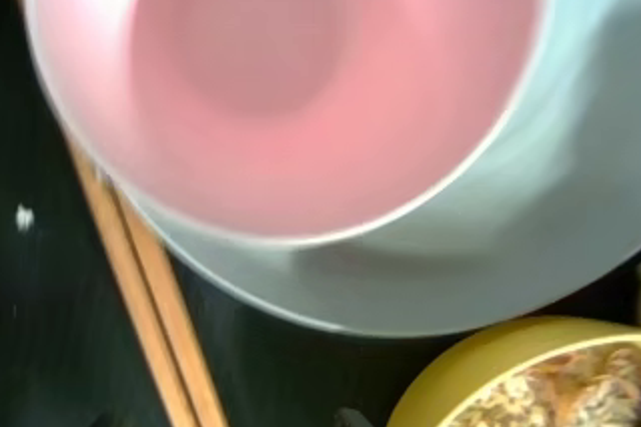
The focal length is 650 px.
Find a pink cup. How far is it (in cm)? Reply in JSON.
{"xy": [285, 1], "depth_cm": 17.4}
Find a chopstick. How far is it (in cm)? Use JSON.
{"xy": [139, 257], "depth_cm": 19.0}
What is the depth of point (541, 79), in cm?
18.6
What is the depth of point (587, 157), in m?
0.19
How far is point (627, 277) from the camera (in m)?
0.20
